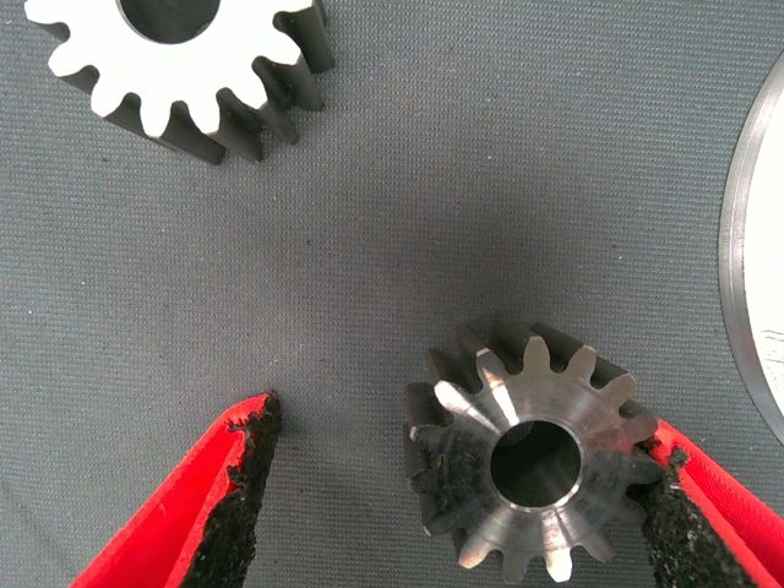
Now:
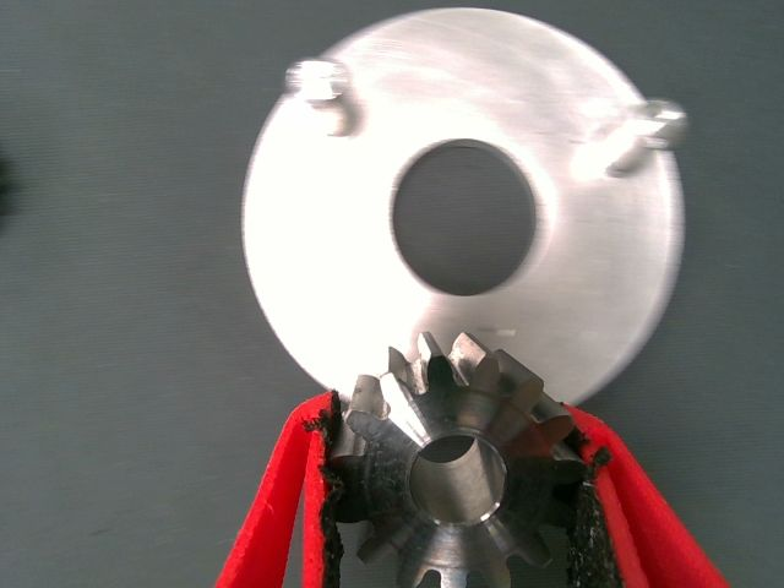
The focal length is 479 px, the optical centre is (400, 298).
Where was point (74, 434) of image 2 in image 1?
[378, 493]
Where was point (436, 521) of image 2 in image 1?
moved
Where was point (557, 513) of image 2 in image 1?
on the gripper
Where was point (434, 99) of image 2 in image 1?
out of view
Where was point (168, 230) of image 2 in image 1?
[578, 198]
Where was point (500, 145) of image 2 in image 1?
out of view
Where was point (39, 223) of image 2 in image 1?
[365, 152]
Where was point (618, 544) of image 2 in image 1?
on the gripper
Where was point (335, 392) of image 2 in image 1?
on the gripper
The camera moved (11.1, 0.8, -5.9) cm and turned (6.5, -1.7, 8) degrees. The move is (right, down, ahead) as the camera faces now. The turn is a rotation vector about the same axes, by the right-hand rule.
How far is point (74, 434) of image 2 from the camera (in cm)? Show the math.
Match in image 1: (378, 493)
Lens distortion: small
Without the rotation = (378, 493) rotated by (-6.5, 1.7, -8) degrees = (424, 560)
Shift in x = 424 − 74 = 350 px
Pixels from centre = 424 − 400 = 24 px
Depth = (focal length × move right − pixels from centre × move ahead) / shift = (479 × 11.1 − 24 × (-5.9)) / 350 = (5316.9 − (-141.6)) / 350 = 5458.5 / 350 = 15.6 cm
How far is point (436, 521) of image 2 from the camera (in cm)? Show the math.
Match in image 1: it moved, so can't triangulate
Depth by eye ≈ 7.4 cm
